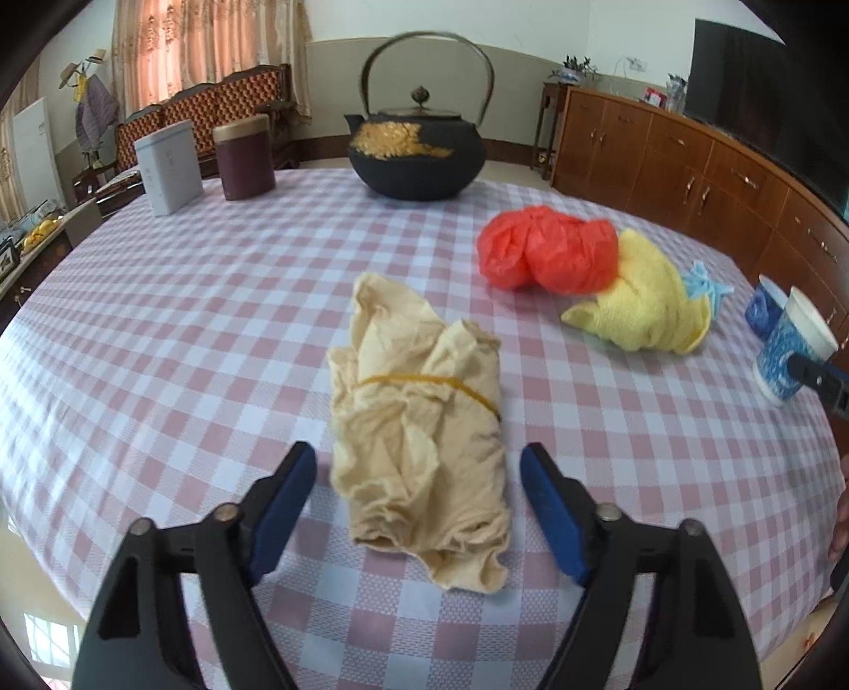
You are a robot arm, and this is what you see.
The span of the yellow cloth located at (417, 449) from edge to edge is 53 mm.
From where the picture was taken, the yellow cloth located at (417, 449) is about 93 mm away.
Looking through the camera, the black iron kettle is about 246 mm away.
